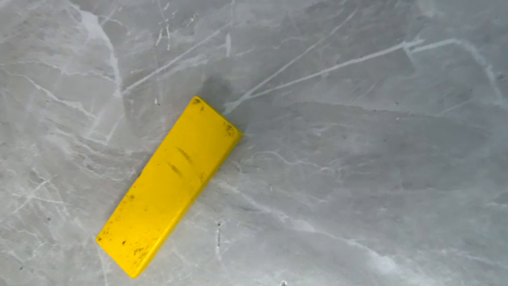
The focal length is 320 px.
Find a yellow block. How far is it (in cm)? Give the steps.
Location: (168, 186)
Opposite edges: (113, 259), (220, 113)
Apparent span = √((220 - 113)² + (259 - 113)²) = 181 px
Physical span ≈ 9.0 cm
Distance = focal length × physical span / apparent span = 320 × 9.0 / 181 = 15.9 cm
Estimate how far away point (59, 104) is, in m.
0.189
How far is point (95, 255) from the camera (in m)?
0.184
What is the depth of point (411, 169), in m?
0.152
